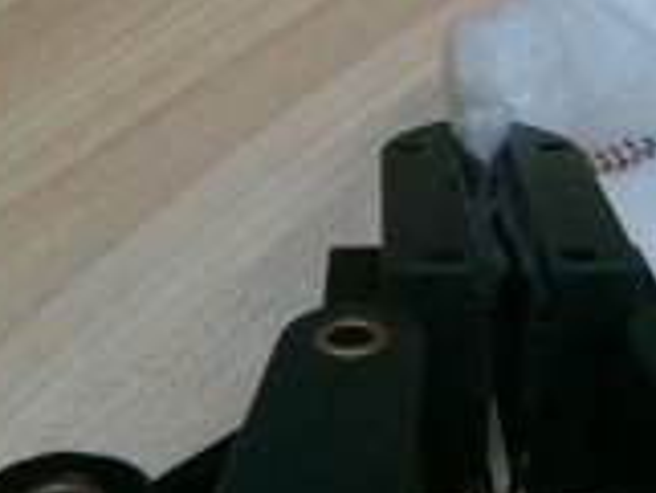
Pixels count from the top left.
sensor-to-cloth seen at (531, 59) distance (centimetres) = 11
the surface at (136, 360) distance to camera (centimetres) = 12
depth of the surface at (592, 38) (centimetres) = 12
the surface at (376, 226) camera distance (centimetres) = 13
greater camera distance (the surface at (450, 67), the surface at (531, 307)) = surface at (450, 67)
the surface at (560, 490) camera depth (centimetres) = 8
the surface at (442, 209) distance from viewpoint (centimetres) = 9
